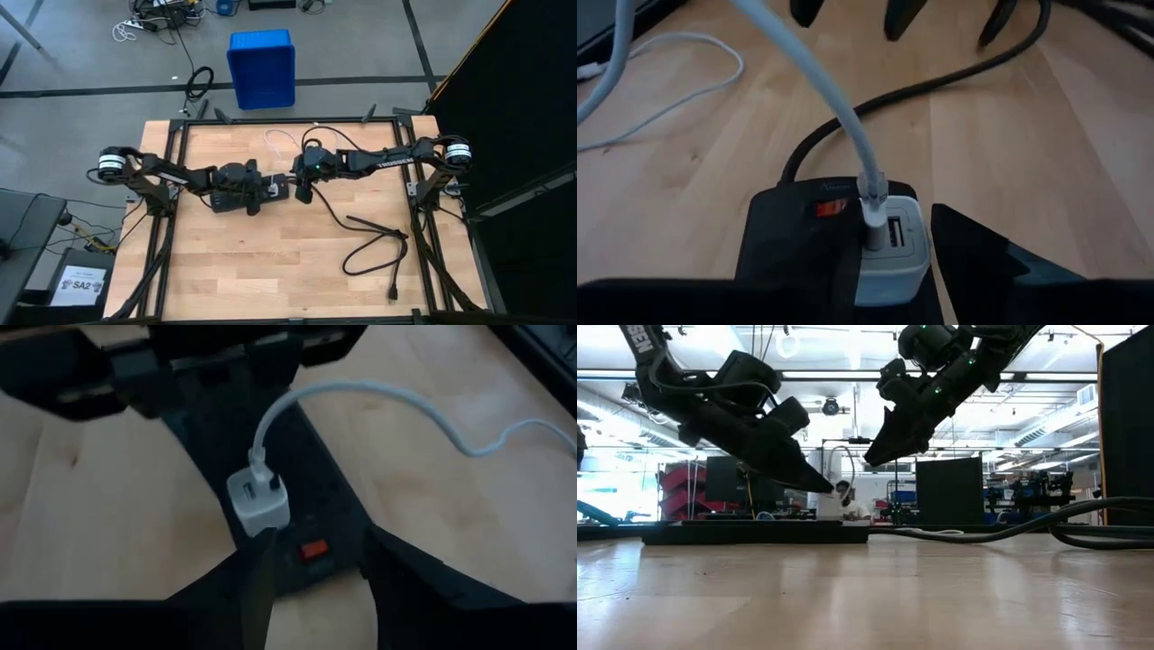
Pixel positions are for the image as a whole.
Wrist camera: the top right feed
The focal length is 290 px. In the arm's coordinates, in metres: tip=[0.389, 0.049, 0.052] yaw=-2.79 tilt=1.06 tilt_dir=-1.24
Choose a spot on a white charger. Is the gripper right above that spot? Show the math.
White charger: pixel (891, 248)
Going straight down, the gripper lands at: (895, 216)
Error right in the image ≈ -0.002 m
Error up in the image ≈ -0.013 m
Image right, in the arm's axes = (cos(yaw), sin(yaw)) = (cos(-2.79), sin(-2.79)) = (-0.939, -0.344)
Image up, in the arm's axes = (-sin(yaw), cos(yaw)) = (0.344, -0.939)
Move = error right × image right + error up × image up = -0.002 × (-0.939, -0.344) + (-0.013) × (0.344, -0.939) = (-0.003, 0.013) m
New position = tip + move = (0.389, 0.049) + (-0.003, 0.013) = (0.386, 0.062) m
Length of the move = √((-0.003)² + 0.013²) = 0.013 m
Lined up (within 0.02 m)? 0.013 < 0.02, so yes
